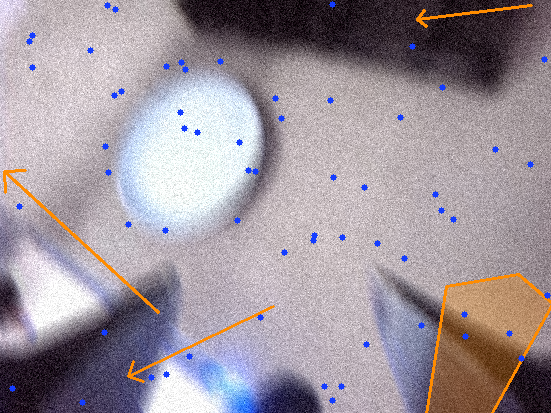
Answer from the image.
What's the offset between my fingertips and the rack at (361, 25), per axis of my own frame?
Right by 0.091 m, up by 0.103 m, forward by 0.374 m

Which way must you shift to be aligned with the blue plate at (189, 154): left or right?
Left

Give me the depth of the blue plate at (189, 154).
0.486 m

